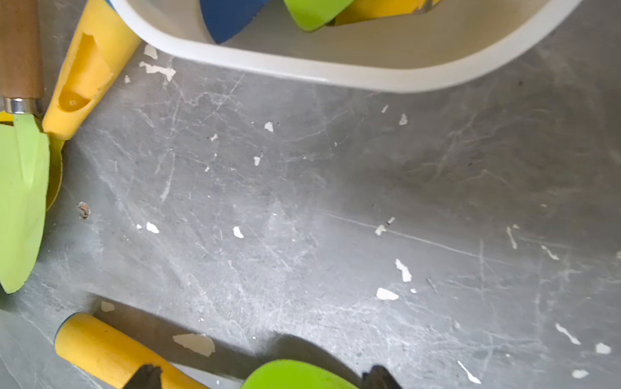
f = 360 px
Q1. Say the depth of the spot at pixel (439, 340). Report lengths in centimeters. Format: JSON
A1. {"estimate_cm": 18.3}

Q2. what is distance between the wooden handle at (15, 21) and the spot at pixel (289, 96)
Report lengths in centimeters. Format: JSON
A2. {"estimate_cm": 15.6}

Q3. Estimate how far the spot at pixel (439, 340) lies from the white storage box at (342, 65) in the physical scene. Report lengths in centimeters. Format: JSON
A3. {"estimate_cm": 13.2}

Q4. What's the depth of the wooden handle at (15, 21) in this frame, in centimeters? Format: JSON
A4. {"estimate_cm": 16.7}

